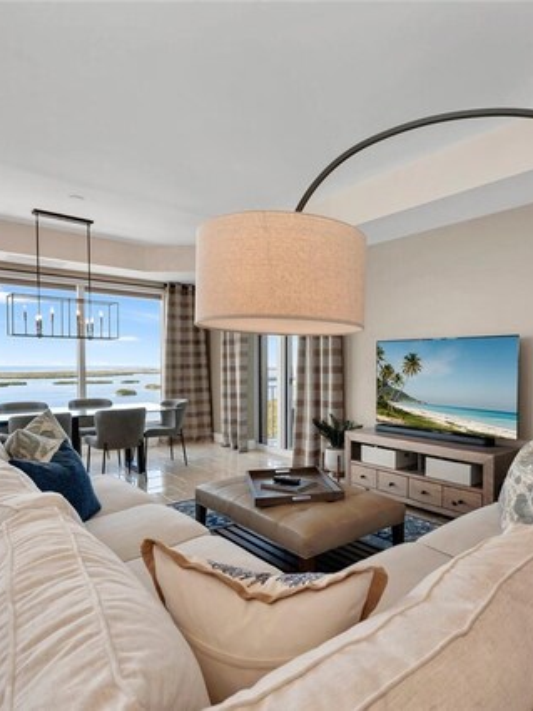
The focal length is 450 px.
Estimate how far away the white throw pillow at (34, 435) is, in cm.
220.1
